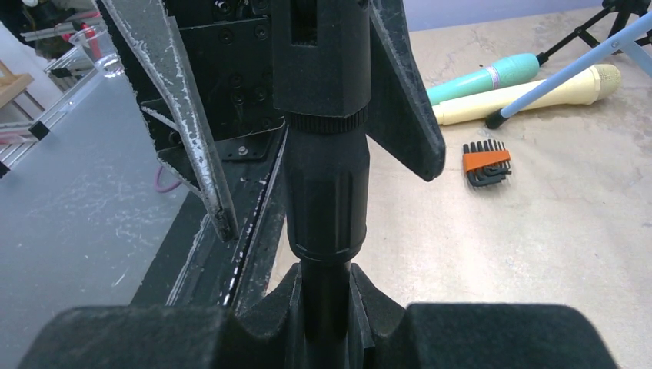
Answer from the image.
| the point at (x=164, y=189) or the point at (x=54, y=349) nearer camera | The point at (x=54, y=349) |
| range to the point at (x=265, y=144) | 49.3 cm |
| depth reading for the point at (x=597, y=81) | 40.2 cm |
